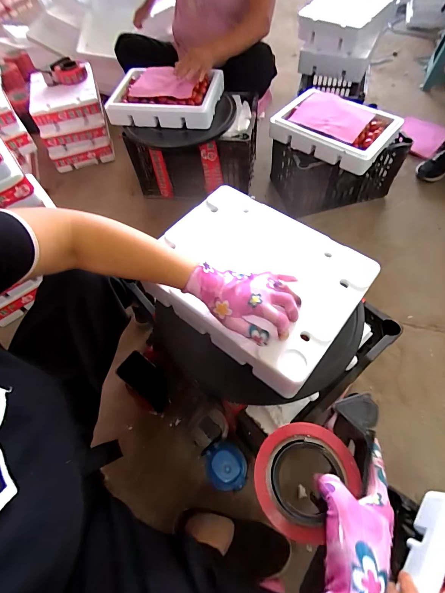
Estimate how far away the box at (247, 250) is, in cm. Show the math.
Opposite edges: (169, 227), (334, 339)
True size across the line of sight ≈ 35.7 cm
Size in pixels = √((334 - 169)² + (339 - 227)²) = 199 px
Focal length ≈ 300 px
Distance from the camera = focal length · true size / size in pixels = 300 · 35.7 / 199 = 53.8 cm
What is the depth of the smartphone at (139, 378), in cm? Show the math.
Opposite edges: (121, 363), (167, 405)
True size across the line of sight ≈ 15.5 cm
Size in pixels = √((167 - 121)² + (405 - 363)²) = 62 px
Distance from the camera = focal length · true size / size in pixels = 300 · 15.5 / 62 = 75.0 cm
